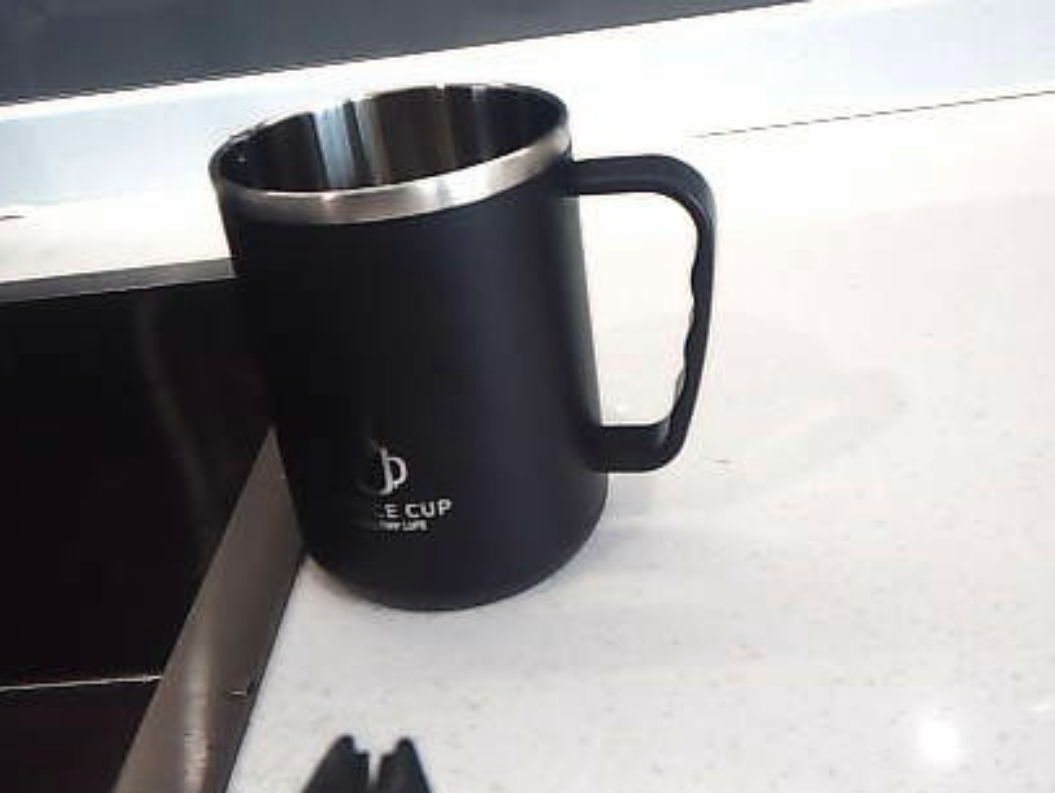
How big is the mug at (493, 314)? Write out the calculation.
Real size: about 12.7 cm
Edges: (436, 86), (557, 570)
Size in the image = sqrt((557 - 436)^2 + (570 - 86)^2) = 499 px
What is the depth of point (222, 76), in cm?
61.5
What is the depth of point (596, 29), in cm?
60.1
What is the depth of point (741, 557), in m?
0.29
